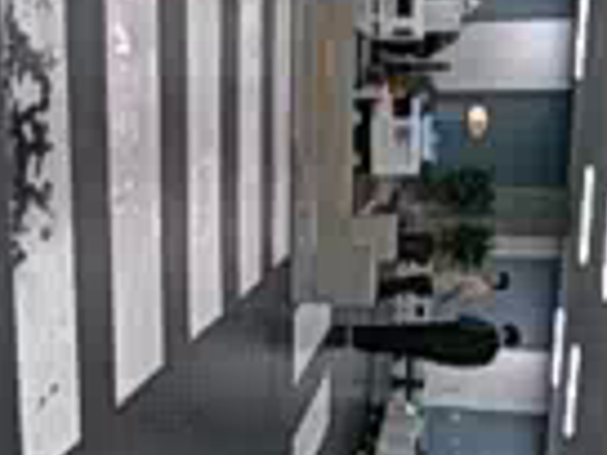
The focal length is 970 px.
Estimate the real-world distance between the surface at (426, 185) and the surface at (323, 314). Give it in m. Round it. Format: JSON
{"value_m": 6.6}

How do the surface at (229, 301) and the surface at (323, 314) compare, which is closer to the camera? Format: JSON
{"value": "surface at (229, 301)"}

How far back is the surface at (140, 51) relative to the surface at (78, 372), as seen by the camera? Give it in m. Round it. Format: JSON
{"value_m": 0.5}

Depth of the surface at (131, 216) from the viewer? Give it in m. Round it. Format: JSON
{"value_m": 3.3}

